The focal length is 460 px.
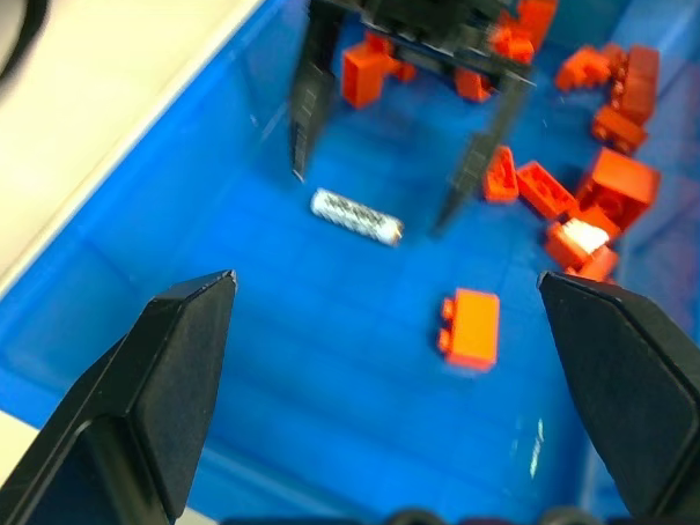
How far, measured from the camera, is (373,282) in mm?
218

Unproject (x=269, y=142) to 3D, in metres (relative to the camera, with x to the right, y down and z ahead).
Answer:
(-0.046, -0.067, 0.257)

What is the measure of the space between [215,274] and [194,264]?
135 mm

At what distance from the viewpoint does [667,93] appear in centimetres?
25.4

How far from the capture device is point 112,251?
0.590ft

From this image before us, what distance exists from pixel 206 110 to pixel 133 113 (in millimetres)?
86

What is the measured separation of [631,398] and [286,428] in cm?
14.3

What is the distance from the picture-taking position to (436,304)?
21.4 centimetres

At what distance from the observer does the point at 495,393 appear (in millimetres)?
194

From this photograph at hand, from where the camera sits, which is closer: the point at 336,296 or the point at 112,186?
the point at 112,186

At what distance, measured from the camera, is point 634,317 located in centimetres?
7.2

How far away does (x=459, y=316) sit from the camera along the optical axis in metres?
0.196

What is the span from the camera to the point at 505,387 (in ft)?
0.640

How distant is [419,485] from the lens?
0.177 metres

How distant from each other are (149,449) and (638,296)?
0.081 meters

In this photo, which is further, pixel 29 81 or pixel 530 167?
pixel 29 81

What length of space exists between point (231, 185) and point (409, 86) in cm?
12.6

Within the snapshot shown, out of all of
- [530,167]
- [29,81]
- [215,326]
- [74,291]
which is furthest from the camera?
[29,81]

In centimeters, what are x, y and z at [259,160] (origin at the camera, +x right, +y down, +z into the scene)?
(-5.0, -5.6, 25.1)

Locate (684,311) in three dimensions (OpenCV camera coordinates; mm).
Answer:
(121, 18, 162)

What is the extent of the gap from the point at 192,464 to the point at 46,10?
1.173ft

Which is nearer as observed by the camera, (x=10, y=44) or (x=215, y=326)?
(x=215, y=326)

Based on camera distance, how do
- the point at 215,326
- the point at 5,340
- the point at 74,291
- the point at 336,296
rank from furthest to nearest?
1. the point at 336,296
2. the point at 74,291
3. the point at 5,340
4. the point at 215,326
